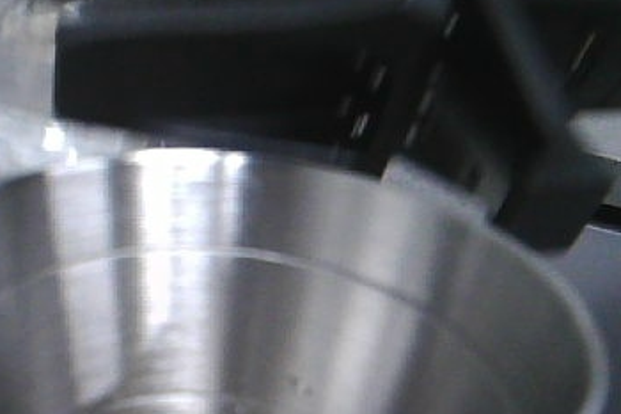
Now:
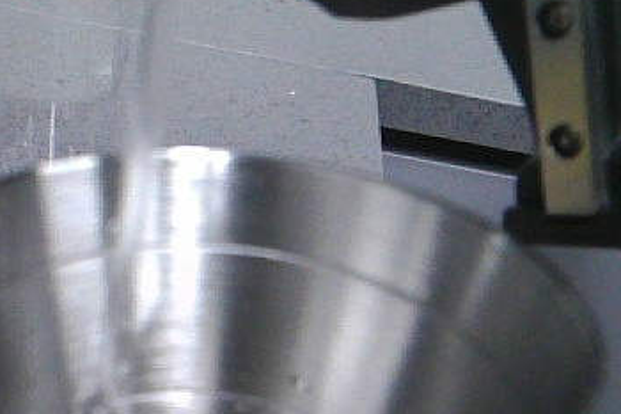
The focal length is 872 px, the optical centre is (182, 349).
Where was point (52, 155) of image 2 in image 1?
hidden
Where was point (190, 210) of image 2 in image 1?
moved
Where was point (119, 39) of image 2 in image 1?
hidden
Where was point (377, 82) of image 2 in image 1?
hidden
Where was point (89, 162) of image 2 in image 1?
moved
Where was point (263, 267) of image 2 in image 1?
moved
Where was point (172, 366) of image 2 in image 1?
moved
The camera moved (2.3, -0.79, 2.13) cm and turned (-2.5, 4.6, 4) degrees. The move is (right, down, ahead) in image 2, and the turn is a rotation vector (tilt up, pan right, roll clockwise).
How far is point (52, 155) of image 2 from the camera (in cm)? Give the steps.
Match in image 1: hidden, so can't triangulate
Depth ≈ 53.0 cm
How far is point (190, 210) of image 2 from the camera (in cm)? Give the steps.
Match in image 1: it moved, so can't triangulate
Depth ≈ 11.4 cm
